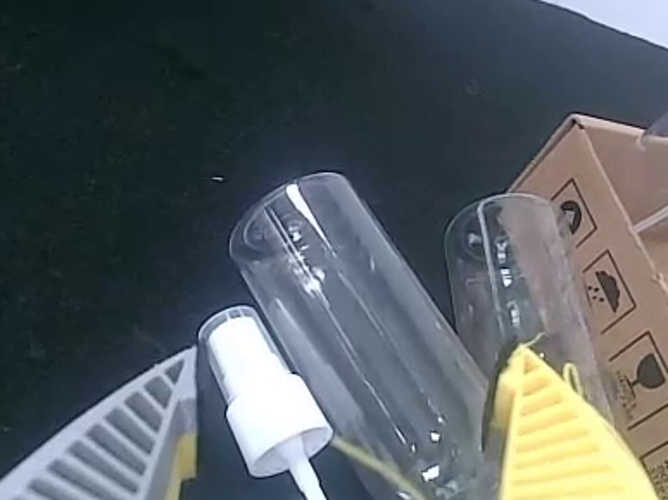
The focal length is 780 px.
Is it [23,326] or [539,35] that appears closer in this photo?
[23,326]

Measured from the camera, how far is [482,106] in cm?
35.1

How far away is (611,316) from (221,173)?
138mm

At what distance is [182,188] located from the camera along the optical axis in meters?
0.24

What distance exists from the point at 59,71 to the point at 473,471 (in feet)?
0.58

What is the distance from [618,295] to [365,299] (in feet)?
0.34

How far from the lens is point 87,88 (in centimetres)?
25.4

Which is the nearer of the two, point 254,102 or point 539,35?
point 254,102

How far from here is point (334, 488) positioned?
0.675 feet

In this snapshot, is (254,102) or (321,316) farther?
(254,102)

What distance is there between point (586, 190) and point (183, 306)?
0.15 m

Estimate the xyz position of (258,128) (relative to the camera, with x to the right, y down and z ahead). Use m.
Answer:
(-0.027, -0.043, 0.278)

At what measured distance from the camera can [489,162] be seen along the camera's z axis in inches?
12.87

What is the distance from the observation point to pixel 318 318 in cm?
20.4

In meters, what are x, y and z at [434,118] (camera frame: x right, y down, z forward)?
(0.041, -0.055, 0.329)

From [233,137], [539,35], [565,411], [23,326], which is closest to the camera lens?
[565,411]

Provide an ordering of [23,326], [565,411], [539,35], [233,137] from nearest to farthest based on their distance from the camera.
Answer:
[565,411]
[23,326]
[233,137]
[539,35]

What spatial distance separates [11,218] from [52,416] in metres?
0.06

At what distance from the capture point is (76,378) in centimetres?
19.2

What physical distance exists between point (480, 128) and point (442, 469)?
0.607 feet

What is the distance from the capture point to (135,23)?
0.932 feet

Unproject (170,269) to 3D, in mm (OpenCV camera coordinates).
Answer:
(-47, 6, 225)

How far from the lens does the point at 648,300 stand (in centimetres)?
25.4
